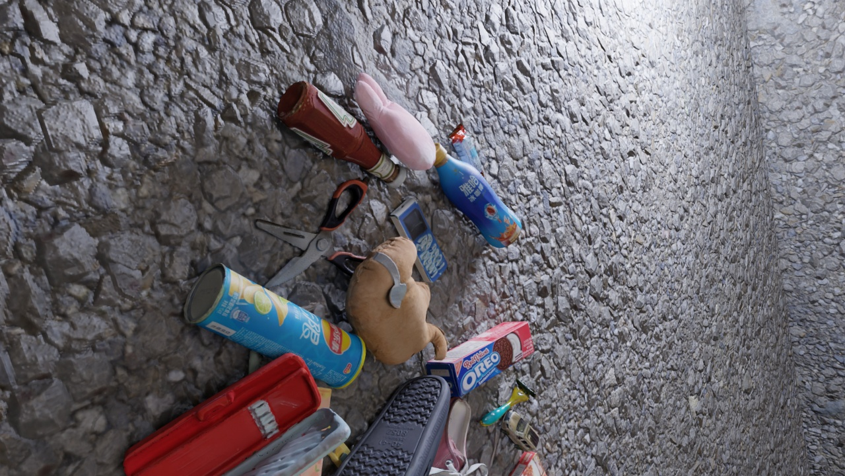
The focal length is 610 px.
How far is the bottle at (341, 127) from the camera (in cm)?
79.4
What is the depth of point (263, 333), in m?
0.66
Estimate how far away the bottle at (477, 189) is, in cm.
96.3
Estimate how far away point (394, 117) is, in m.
0.81
